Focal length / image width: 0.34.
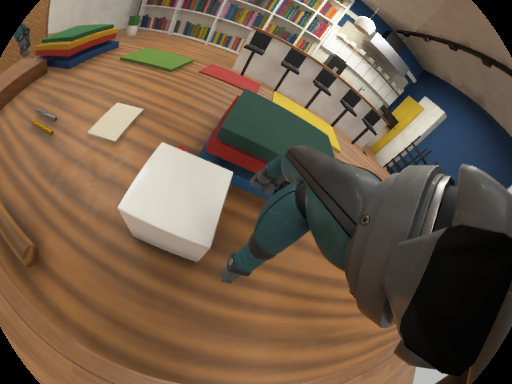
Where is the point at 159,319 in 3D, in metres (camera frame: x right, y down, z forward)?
(-0.134, 0.177, 0.170)

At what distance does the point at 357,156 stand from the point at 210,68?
0.853m

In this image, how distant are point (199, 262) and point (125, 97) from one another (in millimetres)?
471

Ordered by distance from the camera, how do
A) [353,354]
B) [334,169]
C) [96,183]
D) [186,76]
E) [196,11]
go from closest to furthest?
[334,169], [96,183], [353,354], [186,76], [196,11]

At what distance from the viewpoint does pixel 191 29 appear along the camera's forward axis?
3.091 meters

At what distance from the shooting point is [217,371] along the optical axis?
0.154m

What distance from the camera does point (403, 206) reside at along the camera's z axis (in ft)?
0.114

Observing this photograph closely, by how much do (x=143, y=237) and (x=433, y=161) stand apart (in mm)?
4896

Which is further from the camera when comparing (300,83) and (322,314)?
(300,83)

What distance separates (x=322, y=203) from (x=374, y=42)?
16.421 ft

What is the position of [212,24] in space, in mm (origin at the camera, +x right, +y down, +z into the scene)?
(-1165, -4487, 3022)

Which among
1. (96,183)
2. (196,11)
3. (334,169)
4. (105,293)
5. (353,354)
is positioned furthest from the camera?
(196,11)

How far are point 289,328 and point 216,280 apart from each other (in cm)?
15.9

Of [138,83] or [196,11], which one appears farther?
[196,11]

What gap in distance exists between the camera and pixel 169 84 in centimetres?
44.4

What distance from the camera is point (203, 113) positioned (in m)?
0.432

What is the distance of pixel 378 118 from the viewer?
8.994 feet

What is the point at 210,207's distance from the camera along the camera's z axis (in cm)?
19.2

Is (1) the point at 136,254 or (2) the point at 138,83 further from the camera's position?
(2) the point at 138,83

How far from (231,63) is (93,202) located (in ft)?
13.270

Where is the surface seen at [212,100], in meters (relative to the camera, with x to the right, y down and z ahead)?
(-0.137, -0.289, 0.486)

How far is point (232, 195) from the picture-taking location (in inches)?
13.28

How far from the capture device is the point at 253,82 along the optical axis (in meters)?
0.699
